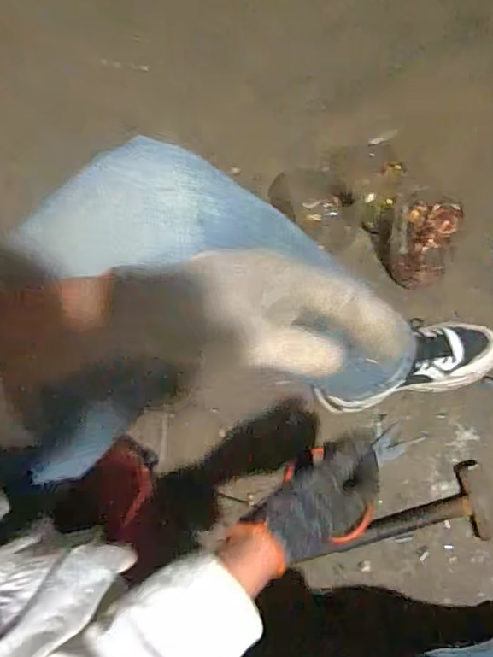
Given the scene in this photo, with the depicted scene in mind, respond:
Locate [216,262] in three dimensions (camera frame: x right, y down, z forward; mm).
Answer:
(-11, -34, 286)

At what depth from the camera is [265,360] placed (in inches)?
10.82

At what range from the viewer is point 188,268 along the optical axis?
0.955ft

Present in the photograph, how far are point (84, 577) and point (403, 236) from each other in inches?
22.62

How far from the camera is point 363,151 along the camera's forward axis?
0.885 m

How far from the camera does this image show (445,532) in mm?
662

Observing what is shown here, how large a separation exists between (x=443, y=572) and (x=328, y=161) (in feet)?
2.214

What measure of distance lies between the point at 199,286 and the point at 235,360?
0.144 feet

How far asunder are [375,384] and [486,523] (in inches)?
10.37

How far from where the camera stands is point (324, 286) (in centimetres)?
28.7

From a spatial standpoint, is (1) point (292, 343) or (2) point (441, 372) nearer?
(1) point (292, 343)

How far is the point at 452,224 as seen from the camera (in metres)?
0.664

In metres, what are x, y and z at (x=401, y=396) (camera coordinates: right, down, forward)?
(0.239, 0.103, 0.735)

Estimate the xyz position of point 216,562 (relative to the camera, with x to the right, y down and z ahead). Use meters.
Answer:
(-0.016, 0.170, 0.373)

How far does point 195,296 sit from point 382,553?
559 mm

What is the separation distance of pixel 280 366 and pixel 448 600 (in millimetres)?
573

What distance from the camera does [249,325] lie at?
10.78 inches

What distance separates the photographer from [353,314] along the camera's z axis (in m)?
0.282

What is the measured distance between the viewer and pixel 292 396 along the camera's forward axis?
2.447ft

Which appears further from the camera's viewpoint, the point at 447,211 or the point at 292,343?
the point at 447,211
